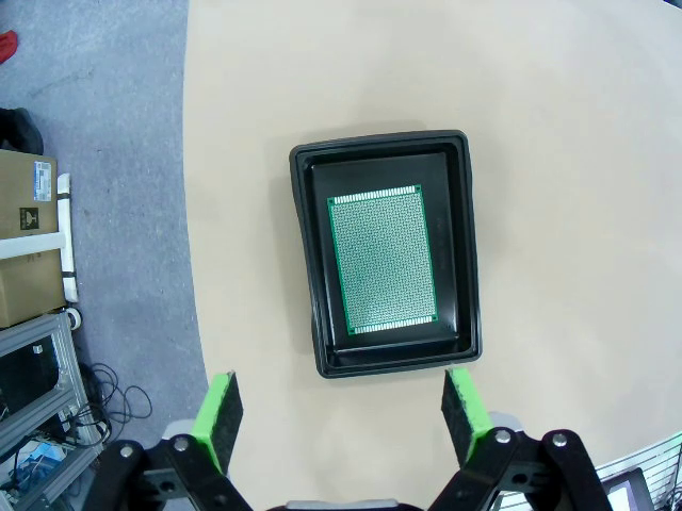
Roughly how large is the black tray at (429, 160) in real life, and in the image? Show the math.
True size: about 19.1 cm
Opposite edges: (376, 136), (402, 370)
Size in the image = sqrt((402 - 376)^2 + (370 - 136)^2) = 235 px
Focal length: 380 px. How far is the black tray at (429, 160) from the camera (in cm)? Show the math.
Distance from the camera = focal length * true size / size in the image = 380 * 19.1 / 235 = 30.9 cm
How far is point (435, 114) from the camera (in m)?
0.309
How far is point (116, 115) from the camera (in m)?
1.132
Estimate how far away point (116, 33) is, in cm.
108.5
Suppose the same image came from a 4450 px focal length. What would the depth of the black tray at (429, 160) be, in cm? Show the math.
Distance from the camera = focal length * true size / size in the image = 4450 * 19.1 / 235 = 361.7 cm
